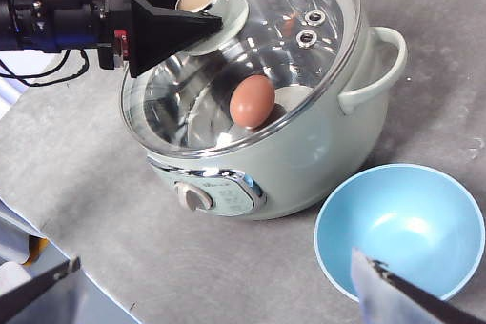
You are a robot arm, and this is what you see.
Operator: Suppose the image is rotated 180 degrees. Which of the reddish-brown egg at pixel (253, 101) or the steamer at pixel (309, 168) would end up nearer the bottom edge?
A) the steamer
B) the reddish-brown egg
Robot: B) the reddish-brown egg
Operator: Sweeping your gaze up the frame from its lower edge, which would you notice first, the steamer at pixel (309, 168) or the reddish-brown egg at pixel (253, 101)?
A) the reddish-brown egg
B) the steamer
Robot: B) the steamer
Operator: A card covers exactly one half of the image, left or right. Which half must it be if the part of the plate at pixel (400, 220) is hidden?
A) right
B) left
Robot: A) right
